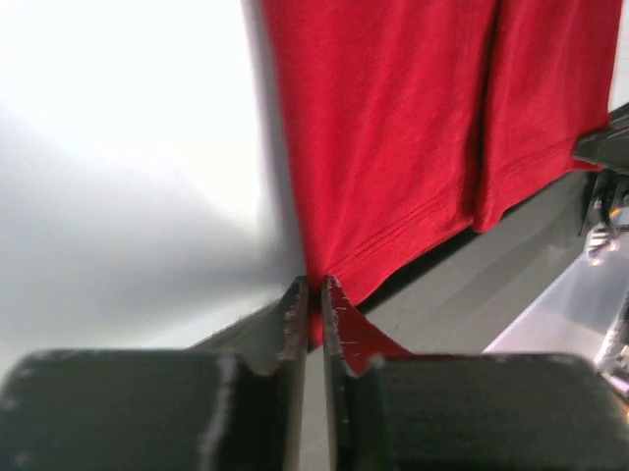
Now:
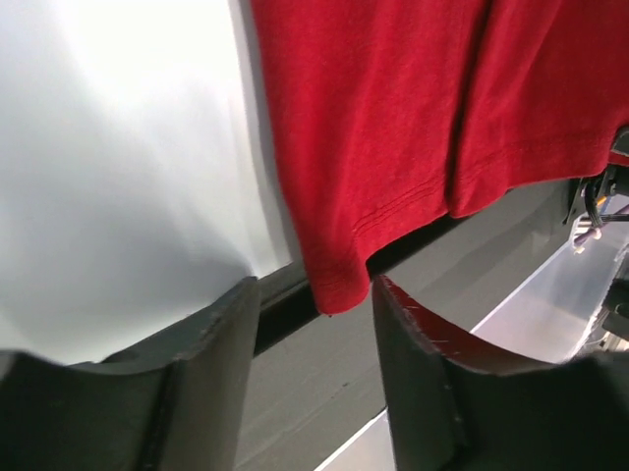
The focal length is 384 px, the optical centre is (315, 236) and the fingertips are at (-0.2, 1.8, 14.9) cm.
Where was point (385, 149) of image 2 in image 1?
[394, 165]
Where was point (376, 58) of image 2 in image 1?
[384, 72]
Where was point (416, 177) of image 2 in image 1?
[425, 192]
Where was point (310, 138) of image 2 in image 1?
[325, 151]
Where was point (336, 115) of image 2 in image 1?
[347, 129]
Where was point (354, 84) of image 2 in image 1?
[363, 99]
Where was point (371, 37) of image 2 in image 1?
[378, 51]
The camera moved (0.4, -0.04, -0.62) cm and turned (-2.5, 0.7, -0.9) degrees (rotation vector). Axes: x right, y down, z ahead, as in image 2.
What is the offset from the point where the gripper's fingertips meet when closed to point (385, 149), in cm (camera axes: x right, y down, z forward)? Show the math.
Same point in image 1: (394, 165)
Lens distortion: small
Corrected for the turn = (394, 165) rotated by (2.5, -0.7, 0.9) degrees = (391, 149)
Disparity in x = 391 - 385 = 6 px, too small to triangulate
Estimated depth: about 16.4 cm
Right of the camera = (x - centre x) * depth / focal length = (385 - 315) * 16.4 / 384 = 3.0 cm
Down from the camera = (y - centre y) * depth / focal length = (149 - 236) * 16.4 / 384 = -3.7 cm
From the fingertips = (right, down, depth) - fingertips = (3.0, -3.7, 16.4) - (-0.2, 1.8, 14.9) = (3.2, -5.5, 1.5) cm
If I closed now, would that point be between the fingertips? no
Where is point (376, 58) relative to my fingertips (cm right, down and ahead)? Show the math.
Same point in image 1: (384, 72)
Lens distortion: small
Corrected for the turn = (384, 72) rotated by (2.5, -0.7, 0.9) degrees = (383, 53)
Disparity in x = 383 - 376 = 7 px, too small to triangulate
Estimated depth: about 13.7 cm
Right of the camera = (x - centre x) * depth / focal length = (376 - 315) * 13.7 / 384 = 2.2 cm
Down from the camera = (y - centre y) * depth / focal length = (58 - 236) * 13.7 / 384 = -6.4 cm
From the fingertips = (right, down, depth) - fingertips = (2.2, -6.4, 13.7) - (-0.2, 1.8, 14.9) = (2.4, -8.2, -1.2) cm
If I closed now, would that point be between the fingertips? no
